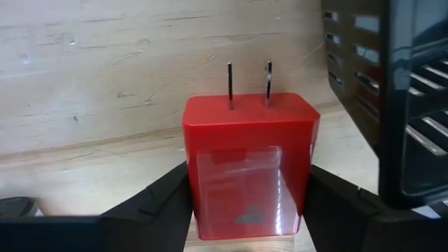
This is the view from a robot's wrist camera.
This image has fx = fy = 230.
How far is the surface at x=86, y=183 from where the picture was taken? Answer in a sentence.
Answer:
The distance between the camera and the surface at x=86, y=183 comes out to 109 millimeters.
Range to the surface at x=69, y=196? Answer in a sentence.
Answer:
From where the picture was taken, the surface at x=69, y=196 is about 111 millimeters away.
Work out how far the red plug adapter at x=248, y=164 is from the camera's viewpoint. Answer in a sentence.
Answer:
The depth at the red plug adapter at x=248, y=164 is 79 millimeters.
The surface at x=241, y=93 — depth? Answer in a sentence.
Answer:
From where the picture was taken, the surface at x=241, y=93 is about 94 millimeters away.
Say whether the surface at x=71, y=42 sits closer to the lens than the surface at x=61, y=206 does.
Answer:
yes
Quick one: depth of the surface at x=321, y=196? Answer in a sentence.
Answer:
From where the picture was taken, the surface at x=321, y=196 is about 79 millimeters away.
